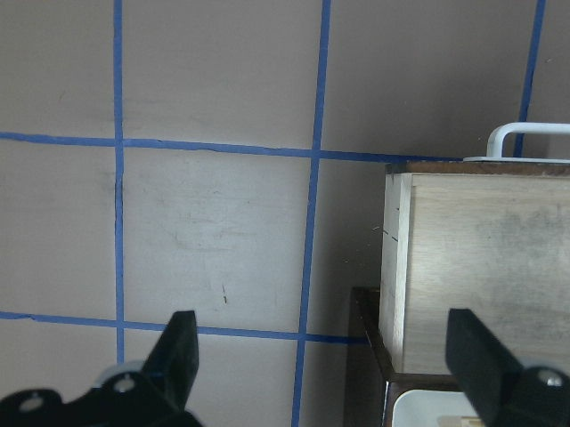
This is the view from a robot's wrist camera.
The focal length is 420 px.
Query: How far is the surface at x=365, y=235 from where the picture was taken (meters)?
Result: It's about 0.518 m away.
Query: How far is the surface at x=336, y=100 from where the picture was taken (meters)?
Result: It's about 0.491 m away.
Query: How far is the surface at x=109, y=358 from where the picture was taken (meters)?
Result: It's about 0.555 m away.
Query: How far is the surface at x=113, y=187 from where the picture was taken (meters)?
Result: It's about 0.516 m away.
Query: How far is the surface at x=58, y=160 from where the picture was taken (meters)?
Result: It's about 0.512 m away.
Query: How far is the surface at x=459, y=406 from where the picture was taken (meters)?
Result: It's about 0.307 m away.
